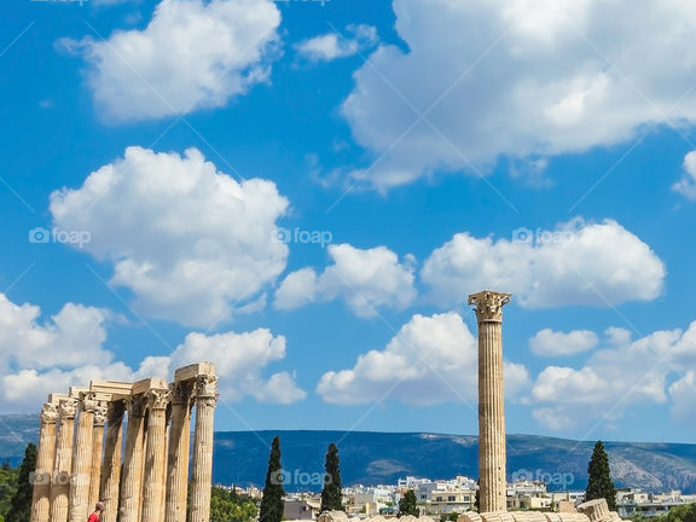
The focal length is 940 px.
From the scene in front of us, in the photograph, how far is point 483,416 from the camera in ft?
151

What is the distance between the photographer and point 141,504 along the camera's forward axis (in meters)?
49.7

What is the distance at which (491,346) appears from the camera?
1826 inches

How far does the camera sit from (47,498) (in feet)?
183

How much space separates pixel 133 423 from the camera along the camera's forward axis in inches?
2047

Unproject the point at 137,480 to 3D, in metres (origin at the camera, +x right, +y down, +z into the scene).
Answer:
(-11.78, 12.27, 51.51)

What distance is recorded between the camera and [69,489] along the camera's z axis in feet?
180

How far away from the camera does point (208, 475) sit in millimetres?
45190

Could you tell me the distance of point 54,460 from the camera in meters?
55.5

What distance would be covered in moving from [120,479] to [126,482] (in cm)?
736

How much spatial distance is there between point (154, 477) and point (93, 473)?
9462 mm

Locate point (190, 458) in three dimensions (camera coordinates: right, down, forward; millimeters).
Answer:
(-8796, 11019, 51588)

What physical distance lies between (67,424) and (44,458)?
109 inches

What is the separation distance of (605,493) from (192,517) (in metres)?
44.3

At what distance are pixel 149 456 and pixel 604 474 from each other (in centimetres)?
4465

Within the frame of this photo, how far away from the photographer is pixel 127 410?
54105 millimetres

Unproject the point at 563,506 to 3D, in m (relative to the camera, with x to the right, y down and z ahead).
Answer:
(11.96, 13.73, 53.21)

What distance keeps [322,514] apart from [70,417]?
1859 centimetres
